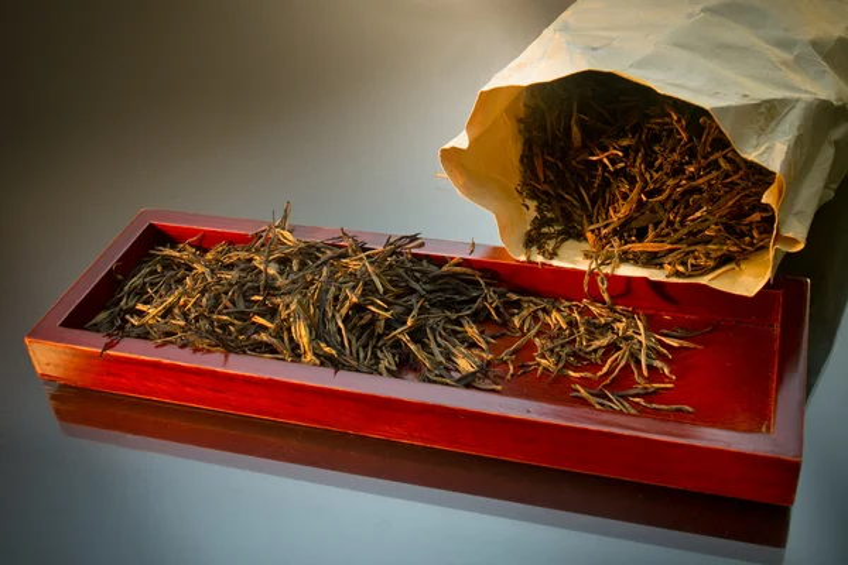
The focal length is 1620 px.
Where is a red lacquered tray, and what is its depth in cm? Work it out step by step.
Position in the image: (484, 420)
Edges: (37, 329), (800, 408)
Apparent size = √((800 - 37)² + (408 - 329)²) = 767 px
Physical size ≈ 19.7 cm
Distance from the camera = focal length × physical size / apparent size = 1620 × 19.7 / 767 = 41.6 cm
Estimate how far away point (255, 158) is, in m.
0.58
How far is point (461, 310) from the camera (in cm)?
45.1
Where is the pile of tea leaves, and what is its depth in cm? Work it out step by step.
Position in the image: (379, 317)
Edges: (125, 283), (693, 346)
Apparent size = √((693 - 125)² + (346 - 283)²) = 571 px
Physical size ≈ 15.6 cm
Distance from the camera = focal length × physical size / apparent size = 1620 × 15.6 / 571 = 44.3 cm
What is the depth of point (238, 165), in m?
0.57
